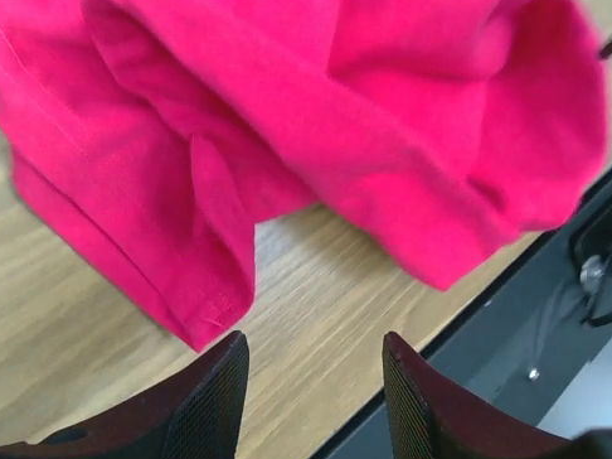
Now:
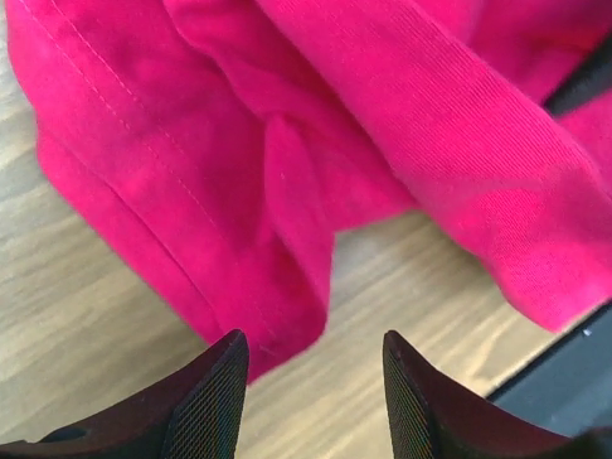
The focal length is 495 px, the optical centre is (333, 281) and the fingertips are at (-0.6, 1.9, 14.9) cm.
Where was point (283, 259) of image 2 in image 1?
[216, 246]
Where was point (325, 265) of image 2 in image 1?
[250, 251]
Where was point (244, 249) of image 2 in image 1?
[185, 244]
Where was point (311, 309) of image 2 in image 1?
[244, 287]
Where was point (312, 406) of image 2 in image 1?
[256, 378]
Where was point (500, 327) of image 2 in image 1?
[410, 303]
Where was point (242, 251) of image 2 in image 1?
[183, 247]
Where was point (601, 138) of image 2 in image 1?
[446, 134]
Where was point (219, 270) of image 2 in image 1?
[166, 264]
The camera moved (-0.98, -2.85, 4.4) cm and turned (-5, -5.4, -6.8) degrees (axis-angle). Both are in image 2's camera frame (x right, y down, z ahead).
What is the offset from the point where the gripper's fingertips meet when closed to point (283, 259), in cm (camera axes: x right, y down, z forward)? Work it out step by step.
Same point in image 1: (216, 246)
Lens distortion: small
Without the rotation = (216, 246) rotated by (5, 5.4, 6.8) degrees = (271, 192)
Disparity in y = 192 - 259 = -67 px
Pixels from centre = 192 - 281 = -89 px
Depth = (focal length · move down - pixels from centre · move ahead) / disparity = (495 · (-2.85) - (-89) · 4.4) / (-67) = (-1410.75 - (-391.6)) / (-67) = -1019.15 / (-67) = 15.2 cm
Right of the camera = (x - centre x) · depth / focal length = (283 - 333) · 15.2 / 495 = -1.5 cm
Down from the camera = (y - centre y) · depth / focal length = (259 - 281) · 15.2 / 495 = -0.7 cm
From the fingertips = (right, down, depth) - fingertips = (-1.5, -0.7, 15.2) - (-0.6, 1.9, 14.9) = (-0.9, -2.6, 0.3) cm
If I closed now, would that point be between the fingertips? no
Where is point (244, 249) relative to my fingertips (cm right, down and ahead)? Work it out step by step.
Same point in image 1: (185, 244)
Lens distortion: small
Without the rotation = (185, 244) rotated by (5, 5.4, 6.8) degrees = (241, 187)
Disparity in y = 187 - 249 = -62 px
Pixels from centre = 187 - 281 = -94 px
Depth = (focal length · move down - pixels from centre · move ahead) / disparity = (495 · (-2.85) - (-94) · 4.4) / (-62) = (-1410.75 - (-413.6)) / (-62) = -997.15 / (-62) = 16.1 cm
Right of the camera = (x - centre x) · depth / focal length = (244 - 333) · 16.1 / 495 = -2.9 cm
Down from the camera = (y - centre y) · depth / focal length = (249 - 281) · 16.1 / 495 = -1.0 cm
From the fingertips = (right, down, depth) - fingertips = (-2.9, -1.0, 16.1) - (-0.6, 1.9, 14.9) = (-2.3, -2.9, 1.2) cm
If I closed now, would that point be between the fingertips? no
